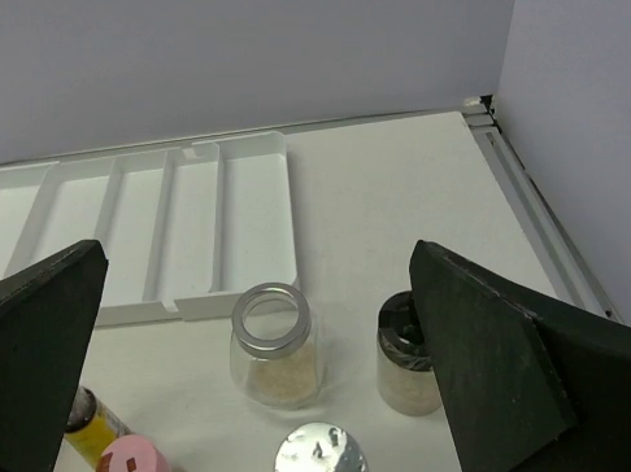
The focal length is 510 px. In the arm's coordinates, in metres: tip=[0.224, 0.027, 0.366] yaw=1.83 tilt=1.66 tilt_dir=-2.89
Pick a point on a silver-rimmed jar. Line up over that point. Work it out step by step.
Silver-rimmed jar: pixel (277, 366)
Where the gripper would land: below the image
Gap right in the image ≈ -0.032 m
Gap up in the image ≈ 0.110 m
Image right, in the arm's axes = (cos(yaw), sin(yaw)) = (cos(1.83), sin(1.83)) = (-0.256, 0.967)
Image up, in the arm's axes = (-sin(yaw), cos(yaw)) = (-0.967, -0.256)
Move = gap right × image right + gap up × image up = -0.032 × (-0.256, 0.967) + 0.110 × (-0.967, -0.256) = (-0.098, -0.059) m
Target = tip + move = (0.224, 0.027) + (-0.098, -0.059) = (0.126, -0.032) m
Length of the move = √((-0.098)² + (-0.059)²) = 0.114 m
Already lined up (within 0.02 m)? 0.114 ≥ 0.02, so no
